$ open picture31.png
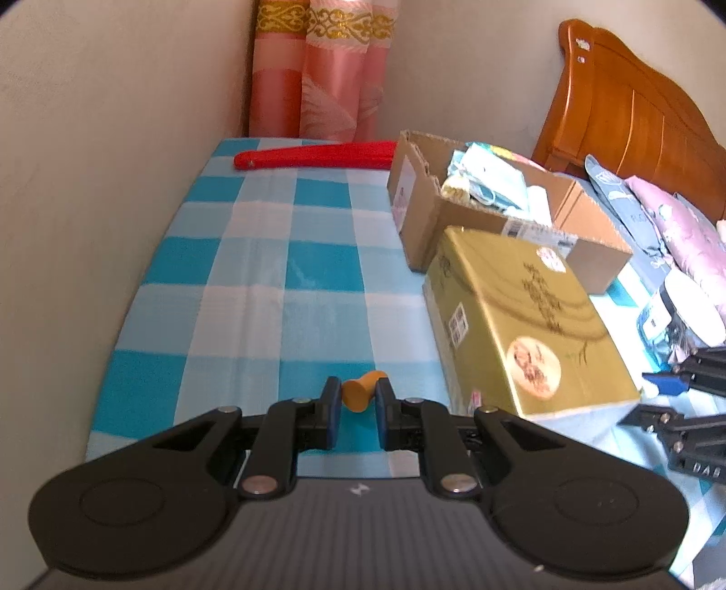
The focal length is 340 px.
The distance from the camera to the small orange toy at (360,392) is 15.2 centimeters.
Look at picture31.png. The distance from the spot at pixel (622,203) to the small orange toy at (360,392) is 114.0 centimeters.
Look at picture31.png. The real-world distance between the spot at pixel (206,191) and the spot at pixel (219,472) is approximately 30.7 centimeters.
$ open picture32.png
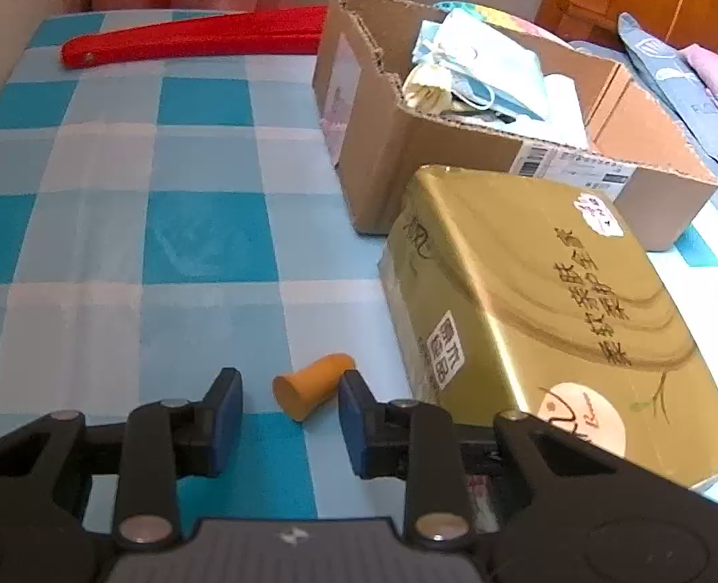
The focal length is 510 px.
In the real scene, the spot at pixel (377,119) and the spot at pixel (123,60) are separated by 20.5 centimeters, point to point.
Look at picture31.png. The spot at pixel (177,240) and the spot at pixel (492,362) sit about 24.7 centimeters from each other.
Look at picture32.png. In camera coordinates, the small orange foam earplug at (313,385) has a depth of 15.8 centimeters.
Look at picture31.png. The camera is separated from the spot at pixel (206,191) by 30.3 centimeters.
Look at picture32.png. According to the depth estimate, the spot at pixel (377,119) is 19.9 centimeters from the camera.
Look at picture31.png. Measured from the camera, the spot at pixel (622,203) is 81.4 centimeters away.
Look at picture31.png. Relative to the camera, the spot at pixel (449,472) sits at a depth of 6.3 centimeters.
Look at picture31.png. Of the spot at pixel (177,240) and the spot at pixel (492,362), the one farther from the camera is the spot at pixel (177,240).
